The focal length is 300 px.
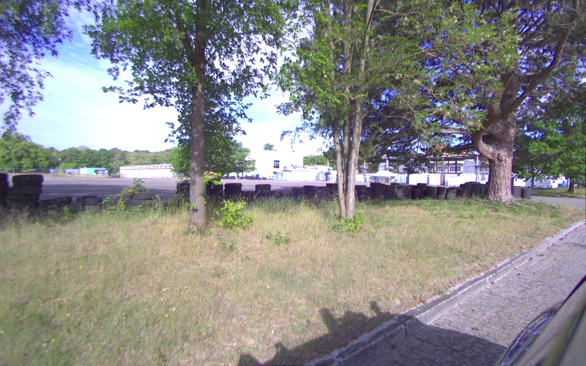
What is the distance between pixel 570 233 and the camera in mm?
8762

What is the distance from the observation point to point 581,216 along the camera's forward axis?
1172 cm

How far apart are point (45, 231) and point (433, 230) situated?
26.1ft

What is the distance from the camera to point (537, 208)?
12.1 m

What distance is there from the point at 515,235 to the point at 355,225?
375 cm

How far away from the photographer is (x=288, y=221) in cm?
775

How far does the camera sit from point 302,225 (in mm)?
6917

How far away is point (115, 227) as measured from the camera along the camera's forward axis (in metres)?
6.29

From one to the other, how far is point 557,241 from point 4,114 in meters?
12.7

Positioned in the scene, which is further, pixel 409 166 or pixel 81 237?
pixel 409 166

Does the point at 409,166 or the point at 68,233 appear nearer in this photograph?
the point at 68,233

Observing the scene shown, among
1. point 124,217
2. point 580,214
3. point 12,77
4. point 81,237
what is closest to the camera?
point 81,237

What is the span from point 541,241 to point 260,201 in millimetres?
7428

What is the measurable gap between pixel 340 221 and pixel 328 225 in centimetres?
72

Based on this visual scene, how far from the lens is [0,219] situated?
249 inches

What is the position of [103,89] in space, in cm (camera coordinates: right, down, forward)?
(-305, -144, 500)

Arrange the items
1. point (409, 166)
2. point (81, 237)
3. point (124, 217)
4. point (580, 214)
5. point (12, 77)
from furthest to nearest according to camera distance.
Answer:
point (409, 166) → point (580, 214) → point (124, 217) → point (12, 77) → point (81, 237)

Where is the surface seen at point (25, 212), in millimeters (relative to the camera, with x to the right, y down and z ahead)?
(-5709, 687, 6564)

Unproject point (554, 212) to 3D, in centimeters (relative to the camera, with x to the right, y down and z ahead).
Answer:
(961, 115, 1097)

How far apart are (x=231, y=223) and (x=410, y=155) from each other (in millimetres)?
17703

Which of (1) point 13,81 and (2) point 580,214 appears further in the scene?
(2) point 580,214

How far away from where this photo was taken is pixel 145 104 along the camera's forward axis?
19.0ft

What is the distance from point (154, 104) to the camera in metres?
5.76
